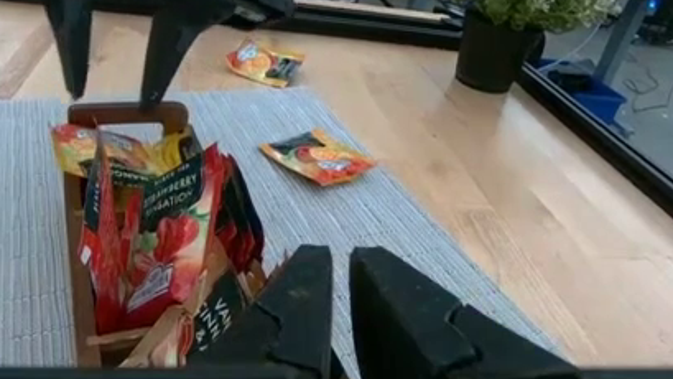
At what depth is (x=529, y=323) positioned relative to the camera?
0.318 m

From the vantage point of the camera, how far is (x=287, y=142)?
43.2cm

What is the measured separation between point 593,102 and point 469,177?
2.449 meters

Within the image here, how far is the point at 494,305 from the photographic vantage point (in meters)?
0.325

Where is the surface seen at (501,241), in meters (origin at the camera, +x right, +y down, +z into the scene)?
(0.112, 0.035, 0.383)

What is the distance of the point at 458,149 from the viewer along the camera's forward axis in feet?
1.604

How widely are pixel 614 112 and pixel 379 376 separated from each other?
2.979 m

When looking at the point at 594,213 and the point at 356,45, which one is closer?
the point at 594,213

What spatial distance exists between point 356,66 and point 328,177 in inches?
10.13

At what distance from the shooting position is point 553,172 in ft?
1.601

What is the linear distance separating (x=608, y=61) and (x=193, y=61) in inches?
113.54

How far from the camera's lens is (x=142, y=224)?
224 millimetres

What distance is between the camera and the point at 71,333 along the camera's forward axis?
245 millimetres

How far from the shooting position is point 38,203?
31.4cm

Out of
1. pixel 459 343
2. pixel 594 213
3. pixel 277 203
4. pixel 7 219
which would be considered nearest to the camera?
pixel 459 343

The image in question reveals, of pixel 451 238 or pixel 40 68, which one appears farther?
pixel 40 68

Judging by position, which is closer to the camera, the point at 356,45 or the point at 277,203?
the point at 277,203

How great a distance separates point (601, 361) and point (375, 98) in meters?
0.324

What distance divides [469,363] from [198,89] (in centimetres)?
46.2

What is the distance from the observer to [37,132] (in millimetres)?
375

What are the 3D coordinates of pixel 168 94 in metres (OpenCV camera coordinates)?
(-0.151, -0.085, 0.466)

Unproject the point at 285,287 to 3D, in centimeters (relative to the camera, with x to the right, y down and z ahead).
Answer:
(-0.8, 1.5, 8.1)

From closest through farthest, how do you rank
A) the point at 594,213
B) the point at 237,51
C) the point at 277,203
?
the point at 277,203 → the point at 594,213 → the point at 237,51
